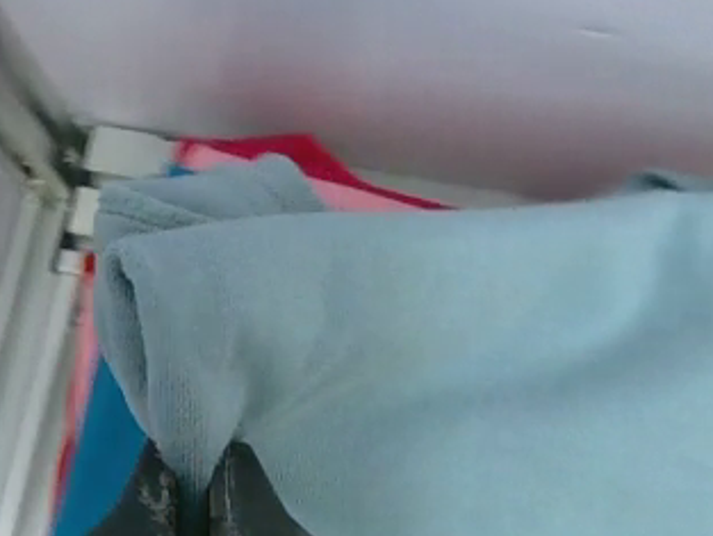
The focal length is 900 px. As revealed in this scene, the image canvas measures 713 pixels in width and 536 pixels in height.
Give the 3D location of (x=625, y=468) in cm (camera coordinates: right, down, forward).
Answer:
(5.9, 4.5, 20.6)

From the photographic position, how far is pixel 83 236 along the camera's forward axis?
383 millimetres

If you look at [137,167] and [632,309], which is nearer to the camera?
[632,309]

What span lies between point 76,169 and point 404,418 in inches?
10.70

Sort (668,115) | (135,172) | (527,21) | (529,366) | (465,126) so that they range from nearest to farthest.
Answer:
(529,366)
(527,21)
(668,115)
(465,126)
(135,172)

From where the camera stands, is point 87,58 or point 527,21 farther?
point 87,58

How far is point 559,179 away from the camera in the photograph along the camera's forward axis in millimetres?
359

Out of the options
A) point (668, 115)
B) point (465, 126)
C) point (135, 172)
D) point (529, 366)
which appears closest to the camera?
point (529, 366)

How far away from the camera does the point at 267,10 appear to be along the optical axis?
0.282 meters

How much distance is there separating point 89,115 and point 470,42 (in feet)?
0.596

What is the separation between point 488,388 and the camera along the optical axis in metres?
0.183

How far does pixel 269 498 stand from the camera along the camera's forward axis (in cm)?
11.2

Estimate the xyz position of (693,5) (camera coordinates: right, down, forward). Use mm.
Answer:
(84, -65, 246)

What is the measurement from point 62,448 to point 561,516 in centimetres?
22.0

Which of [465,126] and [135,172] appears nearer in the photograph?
[465,126]

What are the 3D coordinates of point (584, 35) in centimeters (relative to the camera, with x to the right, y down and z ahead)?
(6.2, -6.4, 26.7)

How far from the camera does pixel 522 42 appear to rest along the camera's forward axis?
27.5 centimetres

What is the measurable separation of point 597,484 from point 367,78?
16.3cm

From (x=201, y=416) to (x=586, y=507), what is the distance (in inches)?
4.32

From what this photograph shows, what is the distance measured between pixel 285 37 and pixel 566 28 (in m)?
0.086

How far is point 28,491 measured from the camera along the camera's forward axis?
0.352m

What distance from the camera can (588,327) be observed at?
0.190 meters

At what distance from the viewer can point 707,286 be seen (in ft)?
0.669
